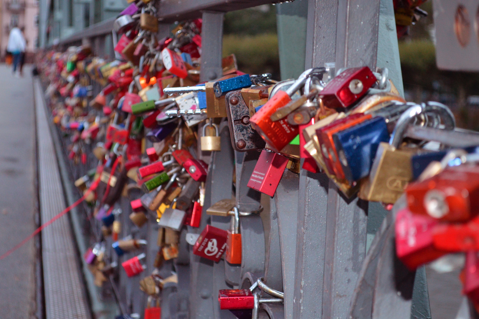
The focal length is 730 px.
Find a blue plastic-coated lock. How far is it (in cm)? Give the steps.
Pixel: (360, 146)
Edges: (344, 174), (378, 116)
Span in pixels = sqrt((378 - 344)**2 + (174 - 116)**2) = 67 px
Real span ~ 4.2 cm
Distance = focal length * real span / span in pixels = 730 * 4.2 / 67 = 45.8 cm
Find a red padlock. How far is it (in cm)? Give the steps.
Pixel: (330, 143)
Edges: (326, 167), (350, 115)
Span in pixels = sqrt((350 - 326)**2 + (167 - 115)**2) = 57 px
Real span ~ 3.6 cm
Distance = focal length * real span / span in pixels = 730 * 3.6 / 57 = 46.1 cm
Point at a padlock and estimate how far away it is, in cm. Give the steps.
Pixel: (390, 165)
Edges: (377, 201), (413, 106)
Span in pixels = sqrt((413 - 377)**2 + (201 - 106)**2) = 102 px
Real span ~ 6.2 cm
Distance = focal length * real span / span in pixels = 730 * 6.2 / 102 = 44.4 cm
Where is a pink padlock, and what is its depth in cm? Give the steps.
Pixel: (267, 172)
Edges: (259, 191), (277, 153)
Span in pixels = sqrt((277 - 259)**2 + (191 - 153)**2) = 42 px
Real span ~ 3.8 cm
Distance = focal length * real span / span in pixels = 730 * 3.8 / 42 = 66.0 cm
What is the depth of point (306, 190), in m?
0.588
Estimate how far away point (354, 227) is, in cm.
55.1
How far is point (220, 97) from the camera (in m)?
0.739
